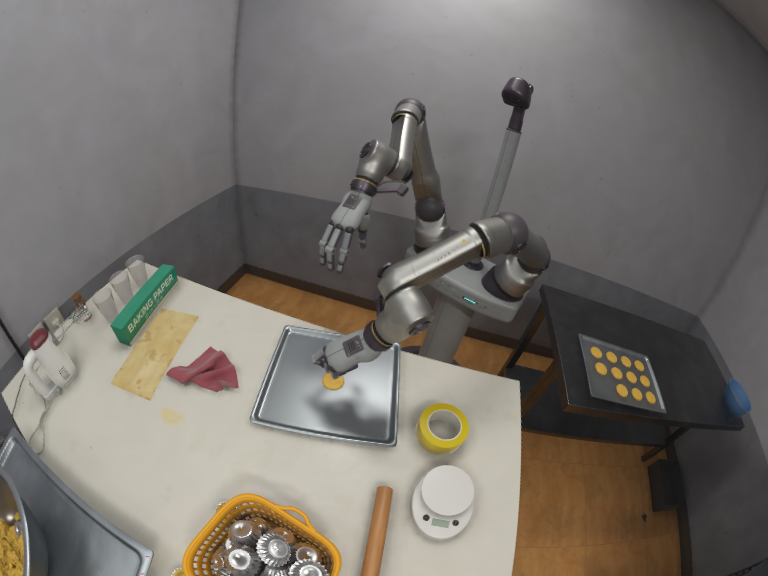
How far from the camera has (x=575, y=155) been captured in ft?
3.846

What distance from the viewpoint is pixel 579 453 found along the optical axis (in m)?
1.324

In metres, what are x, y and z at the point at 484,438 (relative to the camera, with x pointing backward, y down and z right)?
(-0.653, 0.367, 0.245)

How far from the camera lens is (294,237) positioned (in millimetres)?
1891

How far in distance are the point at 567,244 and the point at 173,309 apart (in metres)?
1.817

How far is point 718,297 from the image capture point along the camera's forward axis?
1.167 m

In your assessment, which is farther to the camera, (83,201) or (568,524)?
(568,524)

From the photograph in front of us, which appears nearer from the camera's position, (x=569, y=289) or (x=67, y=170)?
(x=67, y=170)

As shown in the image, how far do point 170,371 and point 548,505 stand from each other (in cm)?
168.7

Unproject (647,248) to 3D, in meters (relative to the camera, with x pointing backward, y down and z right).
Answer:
(-1.281, -0.227, 1.513)

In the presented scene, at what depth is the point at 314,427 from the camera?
62.8 cm

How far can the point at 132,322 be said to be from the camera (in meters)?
0.681

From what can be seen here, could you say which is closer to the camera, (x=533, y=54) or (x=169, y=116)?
(x=533, y=54)

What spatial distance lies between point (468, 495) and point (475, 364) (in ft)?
4.468

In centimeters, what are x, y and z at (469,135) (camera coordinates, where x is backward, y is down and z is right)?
(-128.1, -72.1, 40.5)

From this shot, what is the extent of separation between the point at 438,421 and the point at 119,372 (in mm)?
875

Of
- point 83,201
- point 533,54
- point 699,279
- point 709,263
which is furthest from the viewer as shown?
point 699,279

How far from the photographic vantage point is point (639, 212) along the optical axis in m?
1.197

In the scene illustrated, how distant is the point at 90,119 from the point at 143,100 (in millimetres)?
283

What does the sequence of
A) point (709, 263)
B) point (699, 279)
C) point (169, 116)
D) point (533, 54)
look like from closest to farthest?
1. point (533, 54)
2. point (169, 116)
3. point (709, 263)
4. point (699, 279)

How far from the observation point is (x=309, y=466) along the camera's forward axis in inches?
21.79

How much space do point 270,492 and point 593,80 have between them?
1862 mm

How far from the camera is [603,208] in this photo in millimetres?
1265
